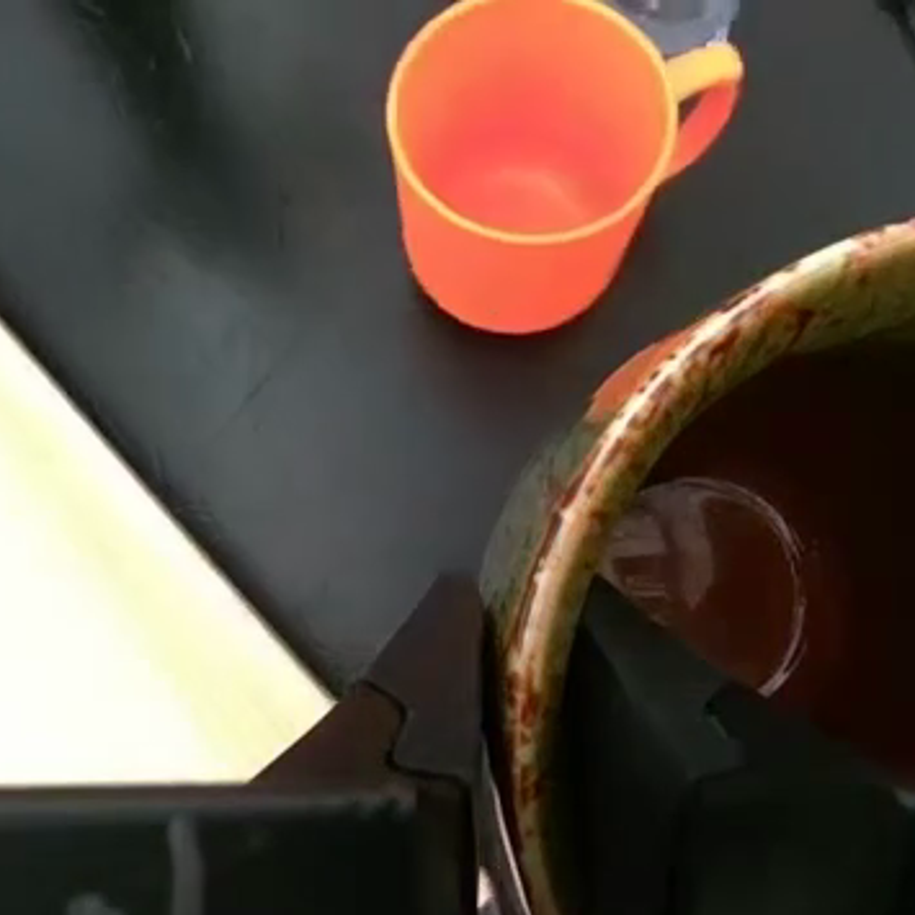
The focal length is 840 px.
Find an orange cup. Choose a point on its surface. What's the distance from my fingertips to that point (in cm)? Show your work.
Where the fingertips would meet: pixel (522, 618), depth: about 11.0 cm
Orange cup: pixel (537, 137), depth: about 30.7 cm
Forward = object depth - fingertip depth = 30.7 - 11.0 = 19.7 cm
Right of the fingertips: about 2.4 cm
Down from the fingertips: about -14.3 cm
Distance = sqrt(forward^2 + right^2 + down^2) = sqrt(19.7^2 + 2.4^2 + (-14.3)^2) = 24.5 cm
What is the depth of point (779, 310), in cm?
8.1
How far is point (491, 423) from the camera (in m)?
0.33
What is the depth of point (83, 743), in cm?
25.5
